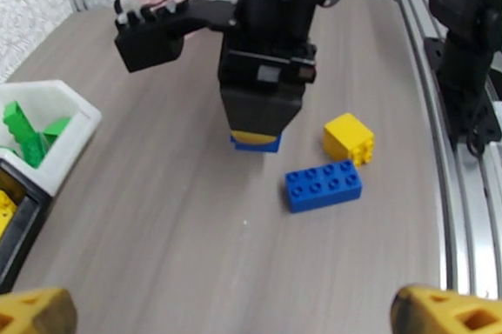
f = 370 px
- gripper goes 30 cm forward, fingertips past the blue eight-stud brick at [322, 187]?
- yes
- Seen in this image, does the gripper lie right or left of the blue eight-stud brick at [322, 187]?
- left
- Tell me: which way should the gripper move sideways to line up with the yellow brick at [348, 138], left or right?
- right
